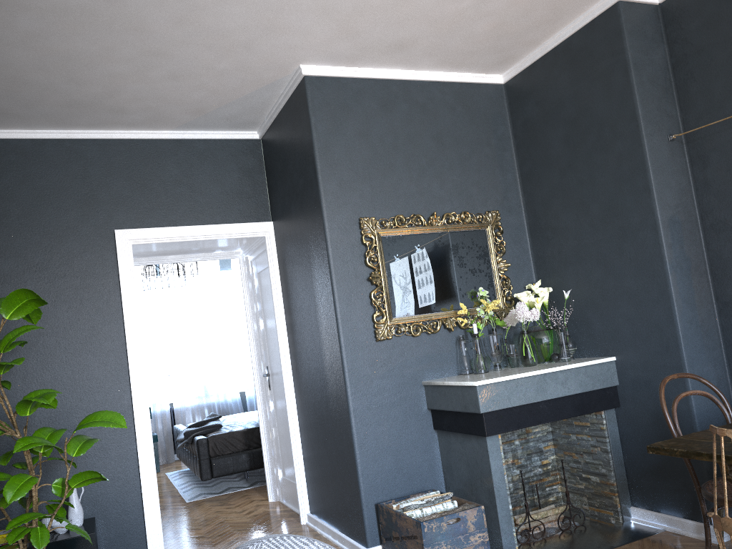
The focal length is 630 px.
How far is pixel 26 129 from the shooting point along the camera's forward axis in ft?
14.1

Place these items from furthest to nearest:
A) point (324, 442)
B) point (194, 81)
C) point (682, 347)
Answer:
1. point (324, 442)
2. point (194, 81)
3. point (682, 347)

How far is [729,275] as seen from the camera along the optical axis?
11.2ft

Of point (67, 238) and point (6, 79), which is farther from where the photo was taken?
point (67, 238)

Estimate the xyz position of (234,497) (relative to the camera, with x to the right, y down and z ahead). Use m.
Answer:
(-1.22, 1.99, 5.90)

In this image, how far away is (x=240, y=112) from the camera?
452 centimetres

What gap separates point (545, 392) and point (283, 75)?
8.23 ft

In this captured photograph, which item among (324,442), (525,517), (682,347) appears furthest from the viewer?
(324,442)

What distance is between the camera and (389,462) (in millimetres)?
3800

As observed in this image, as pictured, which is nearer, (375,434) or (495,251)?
(375,434)

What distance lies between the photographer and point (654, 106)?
353 centimetres

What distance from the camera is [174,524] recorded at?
521 cm

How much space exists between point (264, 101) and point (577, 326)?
259 centimetres

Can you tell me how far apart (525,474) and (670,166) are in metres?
2.08

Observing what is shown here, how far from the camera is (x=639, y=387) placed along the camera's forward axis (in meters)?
3.65

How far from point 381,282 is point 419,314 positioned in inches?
12.9

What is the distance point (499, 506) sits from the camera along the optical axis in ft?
11.2

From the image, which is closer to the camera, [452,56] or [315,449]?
[452,56]

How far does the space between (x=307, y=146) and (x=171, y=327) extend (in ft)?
18.5

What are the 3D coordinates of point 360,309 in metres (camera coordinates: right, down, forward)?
(-0.03, 0.15, 3.86)

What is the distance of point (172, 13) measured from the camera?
3.14 m

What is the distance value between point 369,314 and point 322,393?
688mm

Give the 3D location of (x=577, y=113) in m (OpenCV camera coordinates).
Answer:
(1.30, -1.05, 3.90)
